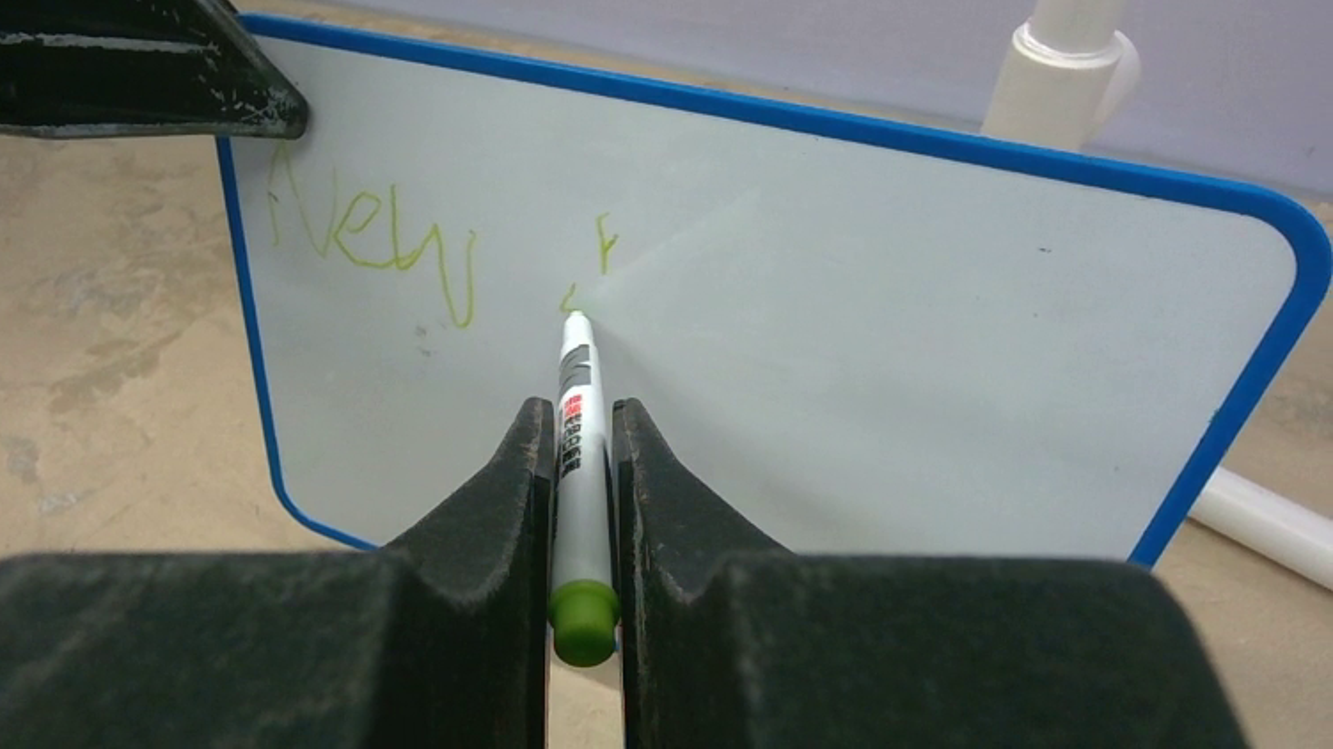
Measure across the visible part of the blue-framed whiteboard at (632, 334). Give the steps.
Real size ≈ 29.3 cm
Endpoints: (238, 268), (1233, 435)
Size in pixels = sqrt((1233 - 238)^2 + (435 - 268)^2) = 1009 px
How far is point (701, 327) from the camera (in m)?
0.21
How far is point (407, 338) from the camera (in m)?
0.26
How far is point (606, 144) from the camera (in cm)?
20.1
